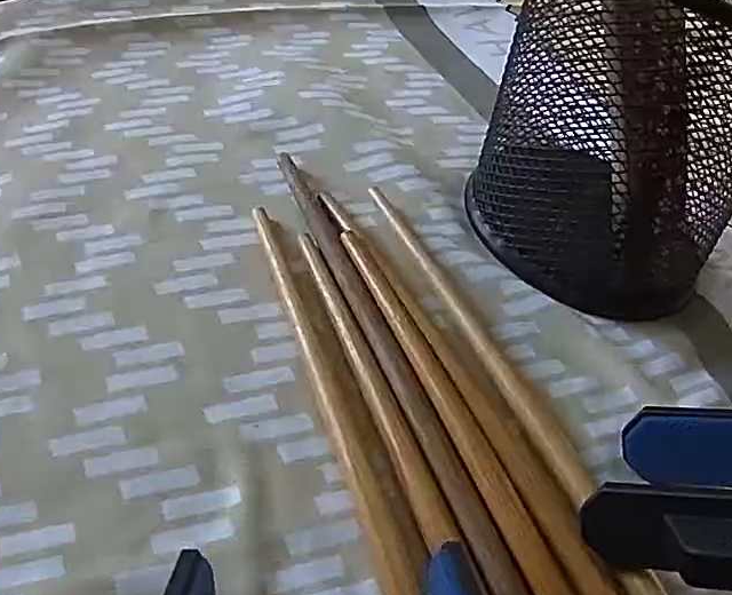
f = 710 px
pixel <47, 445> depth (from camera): 0.138 meters.
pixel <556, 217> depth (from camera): 0.188 meters.
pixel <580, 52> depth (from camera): 0.161 meters.
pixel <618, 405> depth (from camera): 0.174 meters.
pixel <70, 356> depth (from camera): 0.156 meters.
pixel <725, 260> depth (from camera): 0.232 meters.
